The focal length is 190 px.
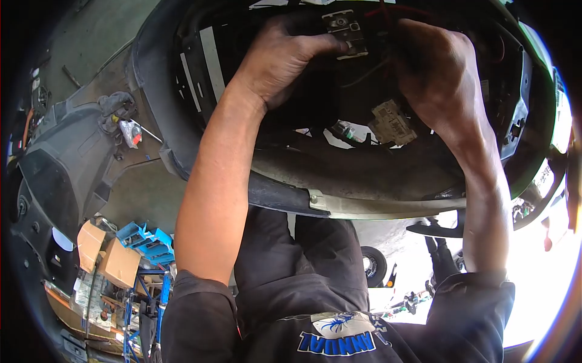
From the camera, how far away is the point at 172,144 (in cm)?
25.7

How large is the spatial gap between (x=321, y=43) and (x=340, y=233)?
1.443 feet

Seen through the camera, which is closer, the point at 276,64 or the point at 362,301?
the point at 276,64

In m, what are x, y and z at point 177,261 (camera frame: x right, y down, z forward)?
(-0.148, 0.095, 0.193)

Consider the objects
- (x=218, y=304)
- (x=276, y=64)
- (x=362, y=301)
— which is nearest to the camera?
(x=276, y=64)

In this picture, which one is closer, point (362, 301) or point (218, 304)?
point (218, 304)

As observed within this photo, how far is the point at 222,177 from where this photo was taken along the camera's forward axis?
18.0 centimetres

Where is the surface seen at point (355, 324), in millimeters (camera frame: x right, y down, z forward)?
(85, 189, 196)

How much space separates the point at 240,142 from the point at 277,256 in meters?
0.33

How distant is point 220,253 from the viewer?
0.664 ft

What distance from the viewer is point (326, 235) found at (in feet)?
1.63

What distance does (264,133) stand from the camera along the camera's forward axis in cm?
38.2

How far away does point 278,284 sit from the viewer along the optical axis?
0.38 m

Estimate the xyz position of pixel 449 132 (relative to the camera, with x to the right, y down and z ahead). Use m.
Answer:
(0.125, -0.044, 0.107)

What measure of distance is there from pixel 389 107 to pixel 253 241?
16.08 inches

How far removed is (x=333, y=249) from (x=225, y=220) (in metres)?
0.34

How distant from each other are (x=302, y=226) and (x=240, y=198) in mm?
387

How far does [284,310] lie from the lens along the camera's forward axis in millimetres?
336

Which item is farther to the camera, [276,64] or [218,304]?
[218,304]

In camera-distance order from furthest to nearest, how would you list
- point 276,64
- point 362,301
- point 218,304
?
point 362,301 → point 218,304 → point 276,64

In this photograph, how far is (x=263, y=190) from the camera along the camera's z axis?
0.895ft

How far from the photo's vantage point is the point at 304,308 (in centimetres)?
34.0

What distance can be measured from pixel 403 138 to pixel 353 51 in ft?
0.54
